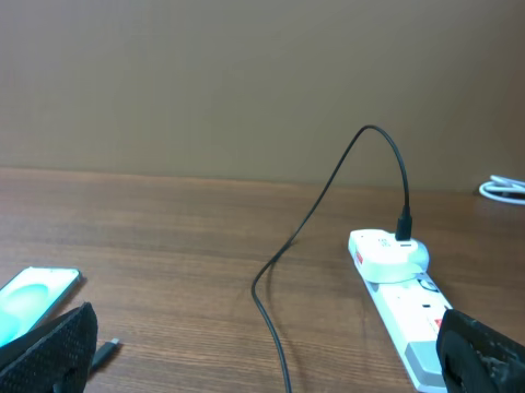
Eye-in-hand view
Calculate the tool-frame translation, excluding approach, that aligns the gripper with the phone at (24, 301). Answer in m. Left 0.242 m and down 0.169 m
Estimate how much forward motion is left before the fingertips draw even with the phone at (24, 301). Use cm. Roughly 19.9 cm
